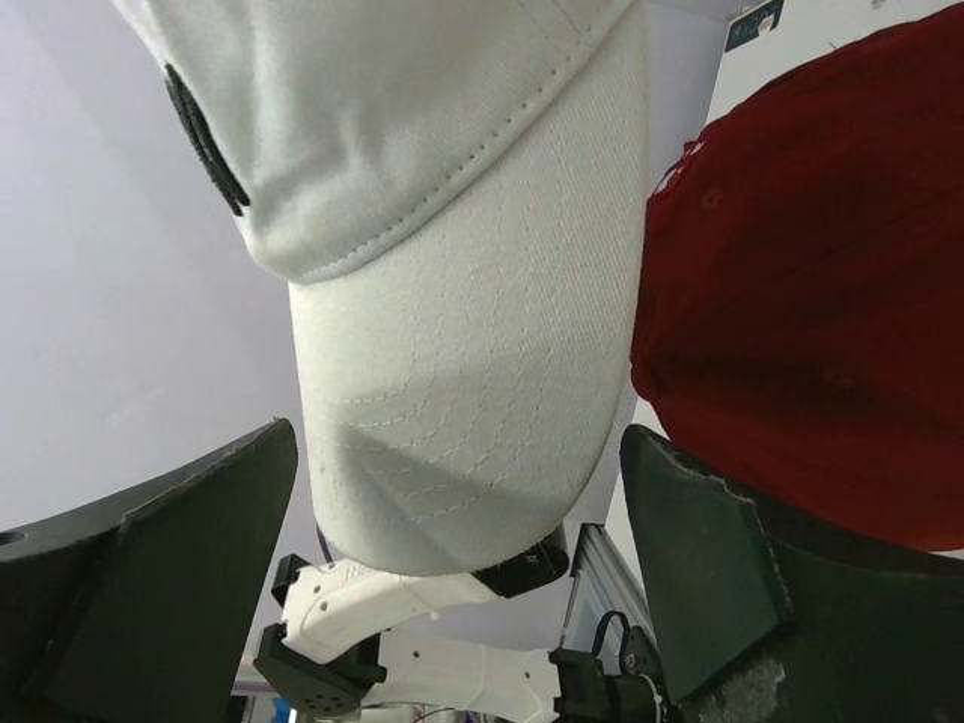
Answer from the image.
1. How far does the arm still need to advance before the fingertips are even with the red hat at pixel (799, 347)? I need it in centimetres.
3.2cm
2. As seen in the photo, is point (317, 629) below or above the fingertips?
below
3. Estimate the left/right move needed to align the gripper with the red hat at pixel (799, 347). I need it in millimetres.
right by 98mm
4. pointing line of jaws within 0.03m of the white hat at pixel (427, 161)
no
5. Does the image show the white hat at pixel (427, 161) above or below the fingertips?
above
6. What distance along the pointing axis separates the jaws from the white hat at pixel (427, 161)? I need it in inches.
0.9in
